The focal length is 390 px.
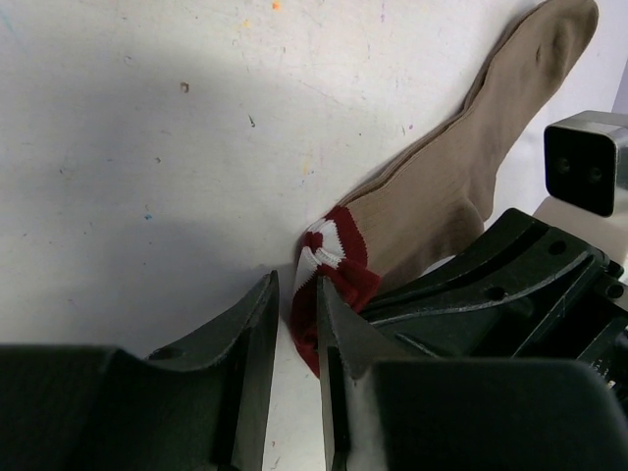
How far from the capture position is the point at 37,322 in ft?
0.336

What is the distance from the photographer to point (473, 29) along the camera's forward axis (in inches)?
8.46

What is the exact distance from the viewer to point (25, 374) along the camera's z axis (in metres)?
0.033

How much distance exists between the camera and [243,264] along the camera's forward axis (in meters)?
0.146

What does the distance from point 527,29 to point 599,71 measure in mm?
250

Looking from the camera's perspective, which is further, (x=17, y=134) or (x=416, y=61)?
(x=416, y=61)

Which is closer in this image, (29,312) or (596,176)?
(29,312)

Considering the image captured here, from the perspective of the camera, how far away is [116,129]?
0.104 m

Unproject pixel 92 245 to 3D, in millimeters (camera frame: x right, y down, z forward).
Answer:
(-62, 2, 107)

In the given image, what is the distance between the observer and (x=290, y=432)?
0.196m

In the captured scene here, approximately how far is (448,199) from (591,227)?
0.074 metres

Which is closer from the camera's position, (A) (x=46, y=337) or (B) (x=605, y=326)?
(A) (x=46, y=337)

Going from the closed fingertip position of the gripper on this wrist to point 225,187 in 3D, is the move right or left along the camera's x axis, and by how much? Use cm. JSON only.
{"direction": "left", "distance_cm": 2.4}

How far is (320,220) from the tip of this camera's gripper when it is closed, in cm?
3.3

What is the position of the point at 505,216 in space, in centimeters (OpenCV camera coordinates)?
(10.0, -1.1, 19.8)

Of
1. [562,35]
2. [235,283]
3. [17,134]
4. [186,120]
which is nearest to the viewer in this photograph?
[17,134]

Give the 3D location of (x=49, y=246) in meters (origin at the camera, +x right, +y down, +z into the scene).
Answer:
(-0.069, 0.002, 0.100)

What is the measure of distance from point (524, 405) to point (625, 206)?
199 mm

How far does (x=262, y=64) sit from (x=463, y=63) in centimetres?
14.2

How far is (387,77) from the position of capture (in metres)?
0.175

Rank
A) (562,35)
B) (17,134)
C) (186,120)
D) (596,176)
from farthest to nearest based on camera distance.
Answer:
(562,35), (596,176), (186,120), (17,134)

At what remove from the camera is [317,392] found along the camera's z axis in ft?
0.667

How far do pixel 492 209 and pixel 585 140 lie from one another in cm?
10.5

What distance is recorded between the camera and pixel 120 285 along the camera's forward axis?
0.379 feet

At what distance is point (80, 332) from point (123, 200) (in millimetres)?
40

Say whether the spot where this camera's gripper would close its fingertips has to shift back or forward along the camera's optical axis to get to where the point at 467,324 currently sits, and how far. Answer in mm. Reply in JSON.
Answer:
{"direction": "forward", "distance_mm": 26}

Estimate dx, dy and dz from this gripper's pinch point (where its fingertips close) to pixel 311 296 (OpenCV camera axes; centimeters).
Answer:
(0.5, 0.7, 1.3)
